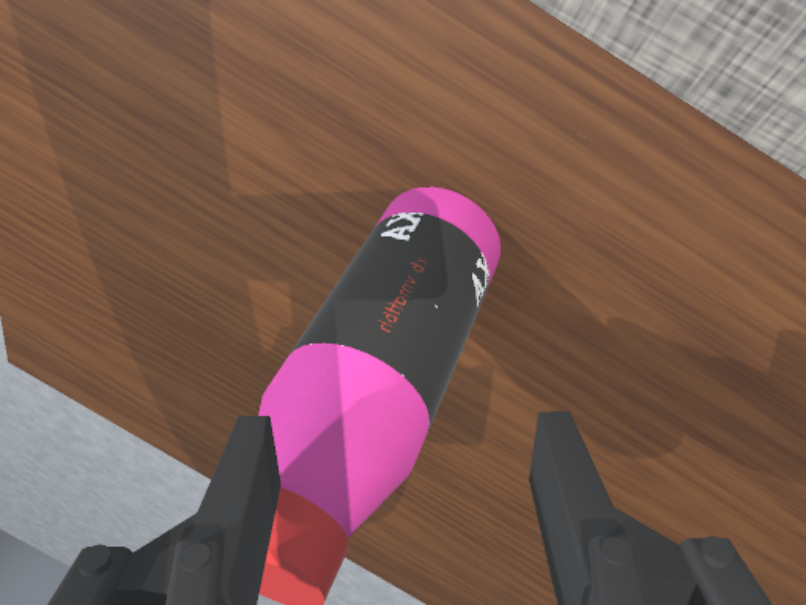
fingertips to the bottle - 25 mm
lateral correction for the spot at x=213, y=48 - Left
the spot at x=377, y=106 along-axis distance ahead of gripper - 103 mm
